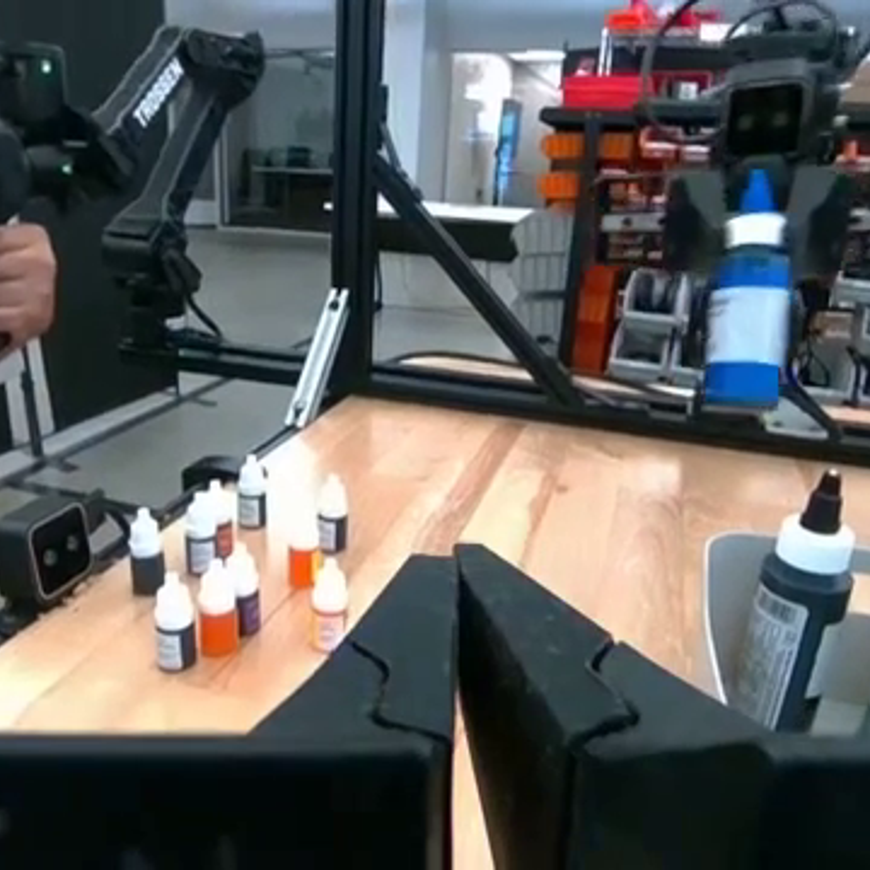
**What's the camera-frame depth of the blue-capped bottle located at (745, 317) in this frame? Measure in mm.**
378 millimeters

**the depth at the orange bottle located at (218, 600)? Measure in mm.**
385 millimeters

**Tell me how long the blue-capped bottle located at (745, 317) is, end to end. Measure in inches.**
4.7 inches

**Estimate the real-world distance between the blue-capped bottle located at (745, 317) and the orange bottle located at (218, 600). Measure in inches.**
11.5 inches

